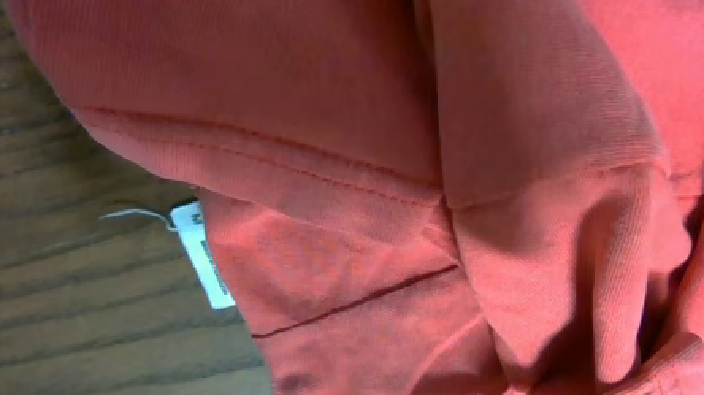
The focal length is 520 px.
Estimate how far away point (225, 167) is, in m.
0.12
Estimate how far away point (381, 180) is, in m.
0.12
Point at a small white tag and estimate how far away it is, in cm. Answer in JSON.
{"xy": [187, 221], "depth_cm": 14.6}
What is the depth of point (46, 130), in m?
0.14
